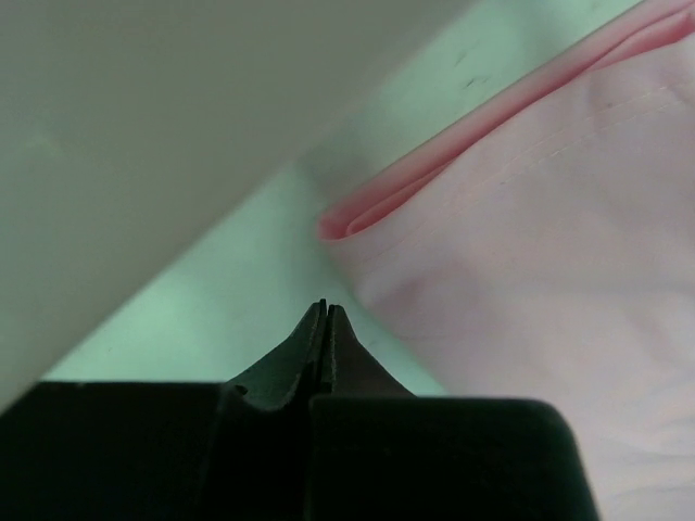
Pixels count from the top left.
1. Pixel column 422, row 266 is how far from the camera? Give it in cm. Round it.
16 centimeters.
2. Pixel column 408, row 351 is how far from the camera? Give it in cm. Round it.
19 centimeters.
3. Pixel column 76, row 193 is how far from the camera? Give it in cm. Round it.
14 centimeters.
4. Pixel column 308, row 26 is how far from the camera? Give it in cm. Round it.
11 centimeters.
